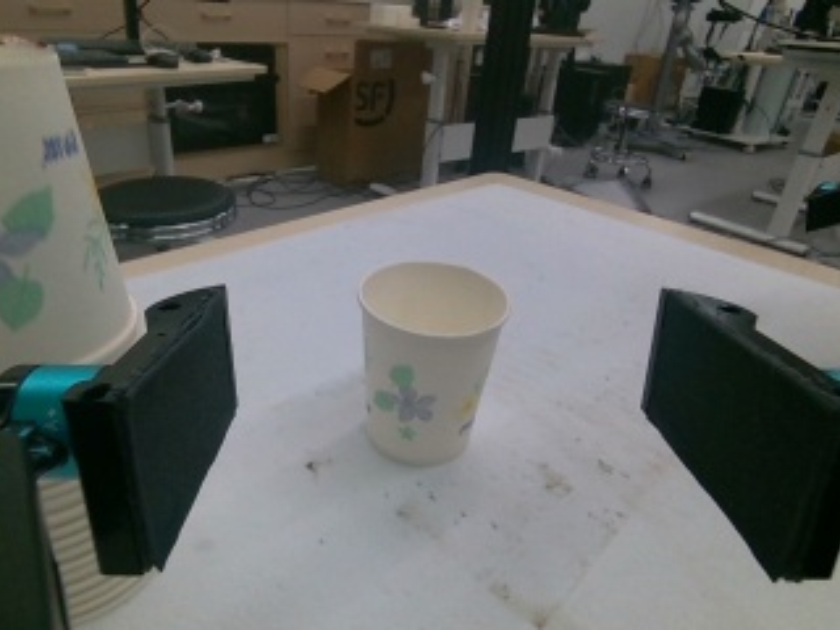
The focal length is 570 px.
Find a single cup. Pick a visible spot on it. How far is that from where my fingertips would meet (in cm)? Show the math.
Where the fingertips would meet: pixel (437, 352), depth ~ 11.4 cm
Single cup: pixel (431, 358), depth ~ 23.8 cm
Ahead = object depth - fingertip depth = 23.8 - 11.4 = 12.4 cm
Right of the fingertips ~ 0.8 cm
Down from the fingertips ~ 1.1 cm
Distance = sqrt(ahead**2 + right**2 + down**2) = sqrt(12.4**2 + 0.8**2 + 1.1**2) = 12.5 cm
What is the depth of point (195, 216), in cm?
118.7
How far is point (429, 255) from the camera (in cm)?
50.6
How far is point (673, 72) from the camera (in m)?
4.487
